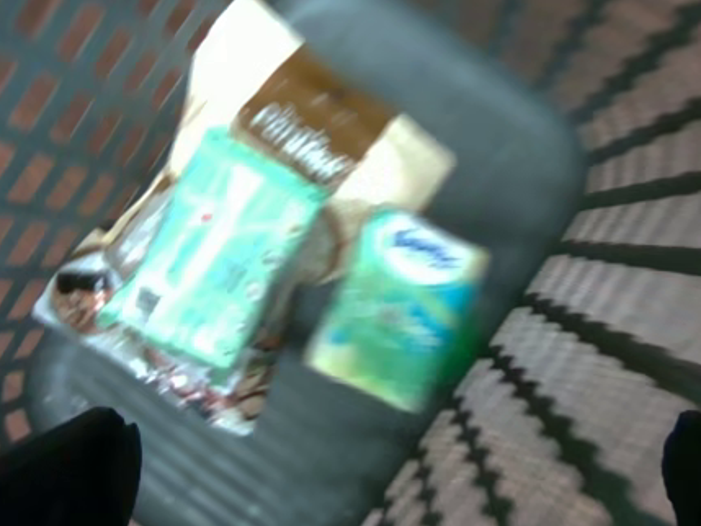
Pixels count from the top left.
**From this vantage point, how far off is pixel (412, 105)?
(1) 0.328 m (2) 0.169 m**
1

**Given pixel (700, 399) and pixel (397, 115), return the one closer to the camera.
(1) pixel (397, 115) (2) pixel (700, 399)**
2

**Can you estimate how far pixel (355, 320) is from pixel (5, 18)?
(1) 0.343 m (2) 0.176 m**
2

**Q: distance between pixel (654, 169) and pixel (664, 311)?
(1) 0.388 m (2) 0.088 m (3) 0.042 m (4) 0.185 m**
2

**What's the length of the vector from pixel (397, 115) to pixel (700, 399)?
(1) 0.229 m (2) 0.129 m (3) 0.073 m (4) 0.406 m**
1

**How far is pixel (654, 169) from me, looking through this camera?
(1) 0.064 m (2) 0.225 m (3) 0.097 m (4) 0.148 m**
2

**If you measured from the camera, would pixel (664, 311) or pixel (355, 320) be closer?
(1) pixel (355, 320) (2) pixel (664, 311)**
2

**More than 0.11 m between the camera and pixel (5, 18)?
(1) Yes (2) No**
1

